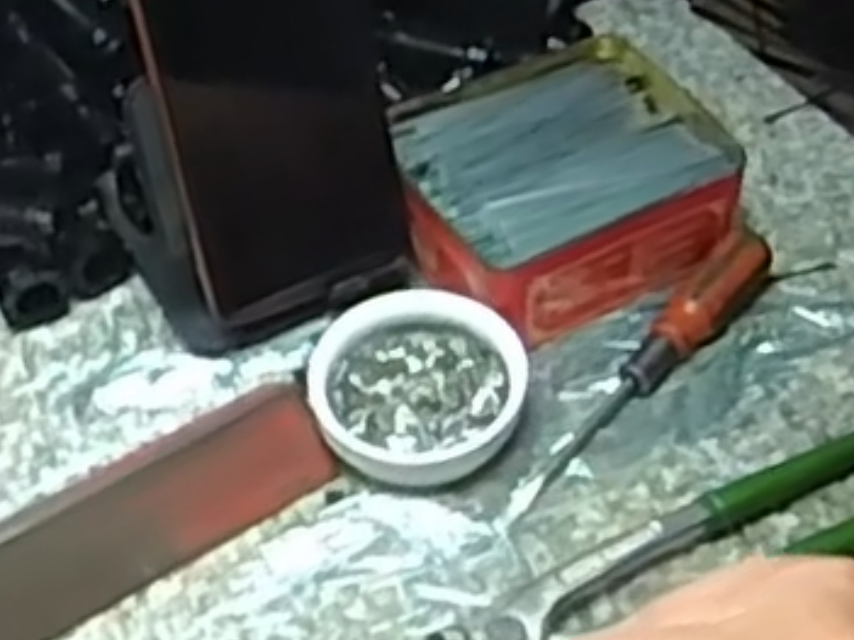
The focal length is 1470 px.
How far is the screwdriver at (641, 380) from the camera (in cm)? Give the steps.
Edge pixels: (771, 246), (503, 516)
Actual size across the view ≈ 13.7 cm
Size in the image = √((771 - 503)² + (516 - 246)²) = 380 px
Depth = focal length · actual size / size in the image = 1470 · 13.7 / 380 = 53.0 cm
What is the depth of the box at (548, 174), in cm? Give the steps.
Edge pixels: (418, 268), (741, 145)
Actual size across the view ≈ 13.6 cm
Size in the image = √((741 - 418)² + (268 - 145)²) = 346 px
Depth = focal length · actual size / size in the image = 1470 · 13.6 / 346 = 57.8 cm
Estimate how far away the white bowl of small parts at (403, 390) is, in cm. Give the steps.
Edge pixels: (304, 388), (529, 388)
Actual size across the view ≈ 7.8 cm
Size in the image = 529 - 304 = 225 px
Depth = focal length · actual size / size in the image = 1470 · 7.8 / 225 = 51.0 cm
